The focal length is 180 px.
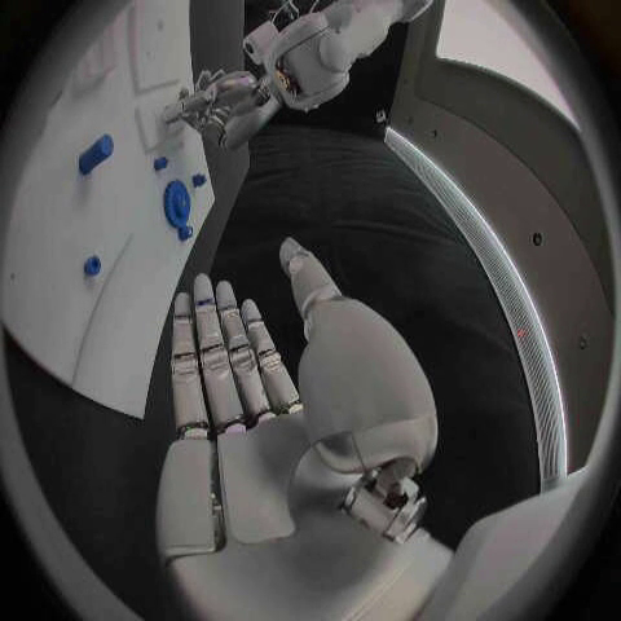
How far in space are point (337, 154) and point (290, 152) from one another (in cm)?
45.6

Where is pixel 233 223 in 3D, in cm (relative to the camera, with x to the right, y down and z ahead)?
(-42.5, -41.0, 92.4)

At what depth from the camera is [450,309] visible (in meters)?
0.716

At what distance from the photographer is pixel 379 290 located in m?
0.745

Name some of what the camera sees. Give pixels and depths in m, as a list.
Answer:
- disc [176,205]: 0.201 m

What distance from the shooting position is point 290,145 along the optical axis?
151.8 centimetres

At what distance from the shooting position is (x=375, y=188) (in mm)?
1159

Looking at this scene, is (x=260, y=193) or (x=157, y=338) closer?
(x=157, y=338)

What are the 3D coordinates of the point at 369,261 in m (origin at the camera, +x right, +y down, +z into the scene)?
(0.316, -0.190, 0.814)

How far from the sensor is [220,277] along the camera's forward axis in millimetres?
750

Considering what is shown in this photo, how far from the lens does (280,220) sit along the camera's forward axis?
0.928 meters

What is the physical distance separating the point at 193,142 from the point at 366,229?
2.970 feet

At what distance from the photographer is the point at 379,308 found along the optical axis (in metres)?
0.702

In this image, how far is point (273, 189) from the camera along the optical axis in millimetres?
1083

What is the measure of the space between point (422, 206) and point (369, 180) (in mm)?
465

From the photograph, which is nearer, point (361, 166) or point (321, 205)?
point (321, 205)

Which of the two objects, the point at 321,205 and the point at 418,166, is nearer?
the point at 321,205

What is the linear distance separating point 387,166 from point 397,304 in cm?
139.6
